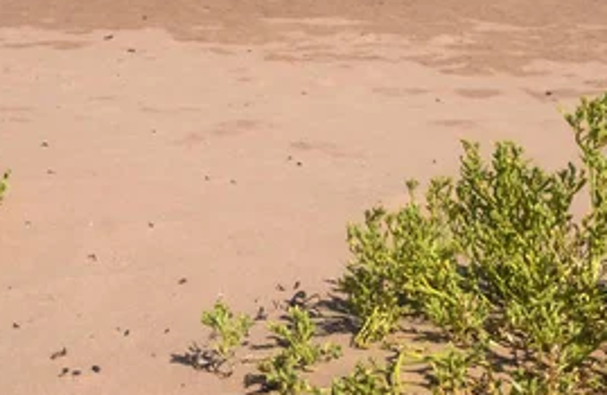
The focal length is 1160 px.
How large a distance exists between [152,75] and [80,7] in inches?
96.6

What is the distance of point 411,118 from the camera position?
21.4 ft

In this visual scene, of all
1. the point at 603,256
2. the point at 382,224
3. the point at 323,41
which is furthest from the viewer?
the point at 323,41

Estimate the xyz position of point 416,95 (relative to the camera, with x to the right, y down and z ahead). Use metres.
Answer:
(0.68, -0.61, 7.01)

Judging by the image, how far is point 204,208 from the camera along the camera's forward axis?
511 cm

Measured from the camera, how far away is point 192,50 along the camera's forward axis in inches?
319

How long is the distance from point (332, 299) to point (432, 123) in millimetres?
2411

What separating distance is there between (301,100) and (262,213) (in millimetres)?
1923

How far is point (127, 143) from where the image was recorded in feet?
19.6

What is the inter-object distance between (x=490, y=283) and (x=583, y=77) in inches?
157

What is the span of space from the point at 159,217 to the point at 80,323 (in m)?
0.99

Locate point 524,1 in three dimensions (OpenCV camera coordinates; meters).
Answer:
(1.94, -1.72, 10.04)

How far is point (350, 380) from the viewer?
10.6ft

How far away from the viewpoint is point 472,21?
9184 mm

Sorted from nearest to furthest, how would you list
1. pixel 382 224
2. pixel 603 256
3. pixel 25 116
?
pixel 603 256 → pixel 382 224 → pixel 25 116

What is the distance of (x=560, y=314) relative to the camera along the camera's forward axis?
336cm

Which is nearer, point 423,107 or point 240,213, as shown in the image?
point 240,213

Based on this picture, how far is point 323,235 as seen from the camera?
190 inches

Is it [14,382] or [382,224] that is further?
[382,224]

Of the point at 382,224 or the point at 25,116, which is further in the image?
the point at 25,116

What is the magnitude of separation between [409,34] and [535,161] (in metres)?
3.18

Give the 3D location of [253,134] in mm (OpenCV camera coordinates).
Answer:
(-261, -335, 6174)

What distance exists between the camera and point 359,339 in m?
3.70
